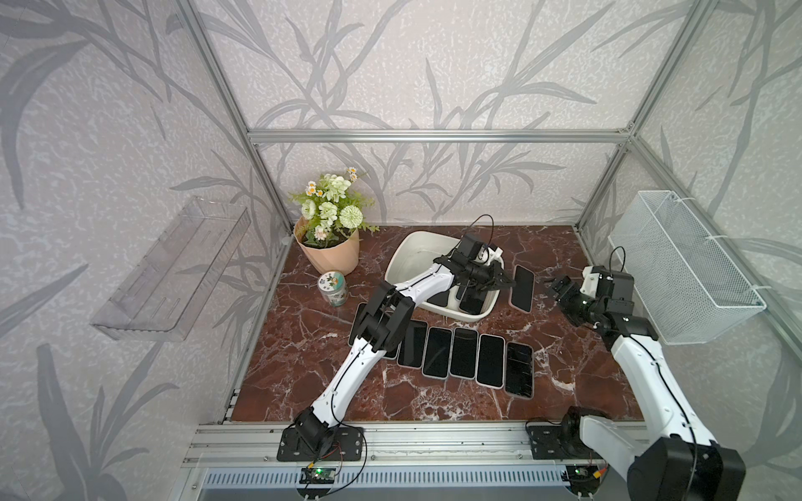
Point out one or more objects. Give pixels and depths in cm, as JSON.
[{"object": "potted artificial flower plant", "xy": [327, 233], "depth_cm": 95.1}, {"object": "small patterned can", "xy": [332, 285], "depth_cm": 95.0}]
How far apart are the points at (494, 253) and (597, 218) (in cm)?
53.3
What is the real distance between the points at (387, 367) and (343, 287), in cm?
28.3
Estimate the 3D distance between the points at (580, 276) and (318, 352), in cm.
90.0
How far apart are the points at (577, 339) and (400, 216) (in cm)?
75.7
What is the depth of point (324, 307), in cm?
99.8
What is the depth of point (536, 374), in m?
0.859
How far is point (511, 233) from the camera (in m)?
1.208
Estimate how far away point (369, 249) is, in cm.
116.0
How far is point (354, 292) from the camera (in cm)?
103.4
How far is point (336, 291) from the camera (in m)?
0.946
